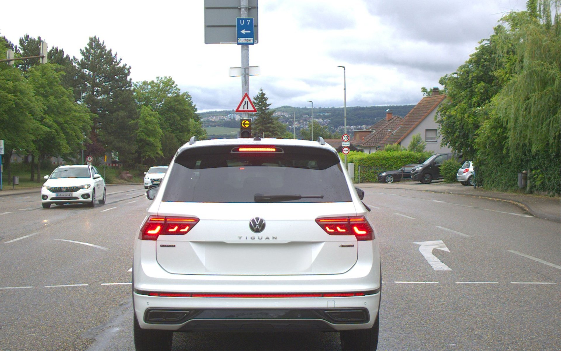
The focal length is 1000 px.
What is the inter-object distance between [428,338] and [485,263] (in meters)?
6.52

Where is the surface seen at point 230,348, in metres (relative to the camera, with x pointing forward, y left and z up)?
(7.27, 0.35, -1.27)

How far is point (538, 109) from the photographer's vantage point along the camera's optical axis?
117 ft

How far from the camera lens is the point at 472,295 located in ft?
37.1

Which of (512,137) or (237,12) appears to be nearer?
(237,12)

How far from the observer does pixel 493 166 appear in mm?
48277

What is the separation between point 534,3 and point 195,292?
37.4 m

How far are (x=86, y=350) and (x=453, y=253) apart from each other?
367 inches

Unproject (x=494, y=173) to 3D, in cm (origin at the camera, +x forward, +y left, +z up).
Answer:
(4846, -1046, -5)

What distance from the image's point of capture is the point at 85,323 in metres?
9.30

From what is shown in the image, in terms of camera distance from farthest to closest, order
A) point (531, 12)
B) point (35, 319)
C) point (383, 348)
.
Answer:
point (531, 12) → point (35, 319) → point (383, 348)

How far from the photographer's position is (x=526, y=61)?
137 feet

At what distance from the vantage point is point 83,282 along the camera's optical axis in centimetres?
1255

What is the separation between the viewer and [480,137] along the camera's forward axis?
158 feet

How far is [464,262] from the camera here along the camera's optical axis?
1476 cm

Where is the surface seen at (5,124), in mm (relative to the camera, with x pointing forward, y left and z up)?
(68133, 18566, 3190)

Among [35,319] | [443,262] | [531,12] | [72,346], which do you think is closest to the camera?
[72,346]

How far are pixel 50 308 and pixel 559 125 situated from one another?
27.4m

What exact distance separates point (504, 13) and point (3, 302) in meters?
34.3

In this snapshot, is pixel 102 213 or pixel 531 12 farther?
pixel 531 12

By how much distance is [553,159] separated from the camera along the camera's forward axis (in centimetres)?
3961

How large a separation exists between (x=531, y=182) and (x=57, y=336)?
3553 cm

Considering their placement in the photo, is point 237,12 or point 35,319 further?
point 237,12
